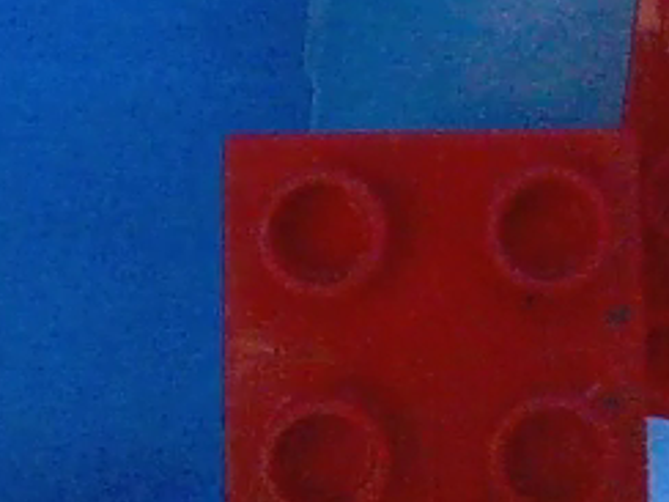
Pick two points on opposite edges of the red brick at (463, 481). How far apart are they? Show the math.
True span ≈ 3.0 cm
Edges: (226, 481), (645, 481)
Span in pixels = 645 - 226 = 419 px
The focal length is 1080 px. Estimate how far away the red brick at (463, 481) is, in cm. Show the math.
Depth = focal length * true span / span in pixels = 1080 * 3.0 / 419 = 7.7 cm
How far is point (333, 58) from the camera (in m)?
0.134
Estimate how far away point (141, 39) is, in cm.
10.0
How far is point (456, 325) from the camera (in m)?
0.077
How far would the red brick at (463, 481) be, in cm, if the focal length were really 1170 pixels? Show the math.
Depth = focal length * true span / span in pixels = 1170 * 3.0 / 419 = 8.4 cm
